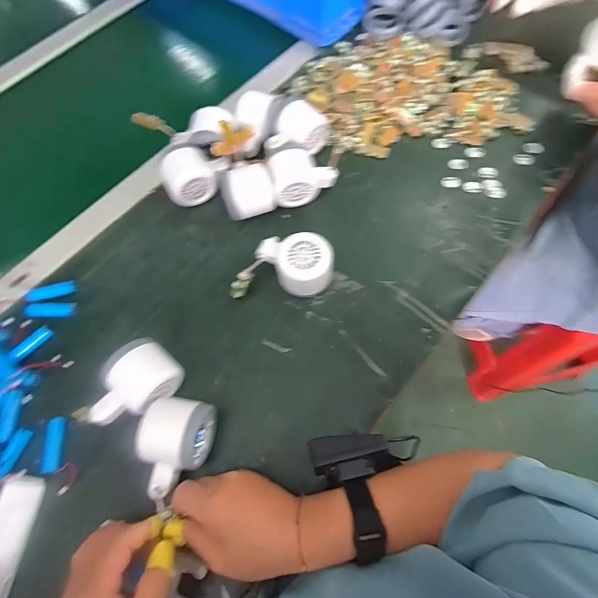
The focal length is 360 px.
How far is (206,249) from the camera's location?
1.493 ft

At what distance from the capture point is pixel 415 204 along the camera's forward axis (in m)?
0.459

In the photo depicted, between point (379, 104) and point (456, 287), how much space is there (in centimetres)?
28.5

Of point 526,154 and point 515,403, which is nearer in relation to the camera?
point 526,154

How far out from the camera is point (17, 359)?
401 mm

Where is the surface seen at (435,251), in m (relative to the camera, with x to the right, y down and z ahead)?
(0.164, -0.056, 0.434)

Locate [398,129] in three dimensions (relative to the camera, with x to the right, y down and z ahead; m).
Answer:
(0.136, -0.233, 0.497)

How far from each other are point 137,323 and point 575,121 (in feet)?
1.980

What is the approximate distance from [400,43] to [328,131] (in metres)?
0.208

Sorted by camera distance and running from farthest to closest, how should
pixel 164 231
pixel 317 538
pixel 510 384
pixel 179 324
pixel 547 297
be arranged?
pixel 510 384 → pixel 547 297 → pixel 164 231 → pixel 179 324 → pixel 317 538

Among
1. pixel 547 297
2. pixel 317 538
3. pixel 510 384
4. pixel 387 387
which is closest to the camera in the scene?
pixel 317 538

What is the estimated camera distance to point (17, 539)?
34.0 centimetres

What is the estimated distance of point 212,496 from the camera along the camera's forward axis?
290mm

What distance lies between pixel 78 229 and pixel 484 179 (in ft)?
1.726

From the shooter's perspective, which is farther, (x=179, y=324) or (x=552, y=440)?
(x=552, y=440)

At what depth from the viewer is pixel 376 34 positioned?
56.2 centimetres

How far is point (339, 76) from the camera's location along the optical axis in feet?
1.704

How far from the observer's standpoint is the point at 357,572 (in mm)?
280

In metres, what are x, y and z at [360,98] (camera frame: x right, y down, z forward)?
(0.087, -0.281, 0.508)

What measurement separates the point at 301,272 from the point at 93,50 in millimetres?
601

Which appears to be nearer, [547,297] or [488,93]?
[488,93]

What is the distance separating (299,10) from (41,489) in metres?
0.708

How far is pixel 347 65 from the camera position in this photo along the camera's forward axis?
1.734ft
